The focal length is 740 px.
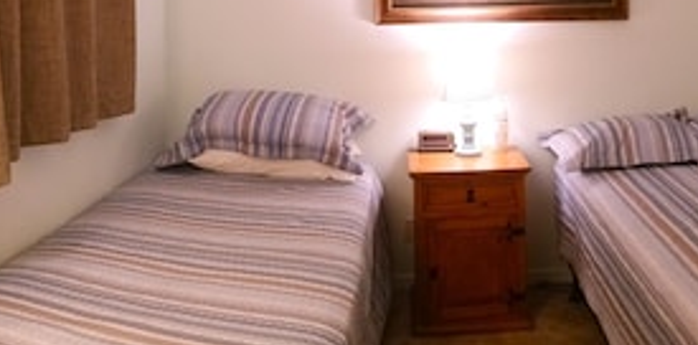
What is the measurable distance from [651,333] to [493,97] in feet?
4.80

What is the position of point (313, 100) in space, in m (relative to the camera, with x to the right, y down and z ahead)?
(-0.12, -0.29, 2.95)

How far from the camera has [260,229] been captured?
2217mm

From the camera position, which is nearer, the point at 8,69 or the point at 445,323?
the point at 8,69

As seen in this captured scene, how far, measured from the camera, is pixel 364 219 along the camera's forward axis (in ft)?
7.82

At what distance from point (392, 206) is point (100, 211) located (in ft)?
3.96

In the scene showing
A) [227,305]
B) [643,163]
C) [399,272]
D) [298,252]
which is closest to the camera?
[227,305]

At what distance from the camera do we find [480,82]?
3.08 meters

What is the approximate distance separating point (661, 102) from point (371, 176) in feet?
4.37

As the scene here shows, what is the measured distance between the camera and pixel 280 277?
6.01 ft

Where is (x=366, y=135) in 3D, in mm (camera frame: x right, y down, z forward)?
(89, -159, 3174)

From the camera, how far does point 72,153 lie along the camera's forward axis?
8.22ft

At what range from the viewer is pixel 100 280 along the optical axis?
1862 millimetres

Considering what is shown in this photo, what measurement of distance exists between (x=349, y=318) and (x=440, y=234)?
1131 millimetres

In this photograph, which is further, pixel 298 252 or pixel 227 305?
pixel 298 252

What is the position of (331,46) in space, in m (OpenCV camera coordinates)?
(-0.06, -0.52, 3.11)

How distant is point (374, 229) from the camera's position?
8.43ft

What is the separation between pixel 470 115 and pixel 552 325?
0.88m

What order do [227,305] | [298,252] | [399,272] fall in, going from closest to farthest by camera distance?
[227,305], [298,252], [399,272]

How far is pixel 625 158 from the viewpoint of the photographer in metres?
2.74

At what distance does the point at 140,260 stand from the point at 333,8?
1.48 m

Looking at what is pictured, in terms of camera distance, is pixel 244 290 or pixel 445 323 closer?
pixel 244 290

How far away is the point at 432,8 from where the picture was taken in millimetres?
3000
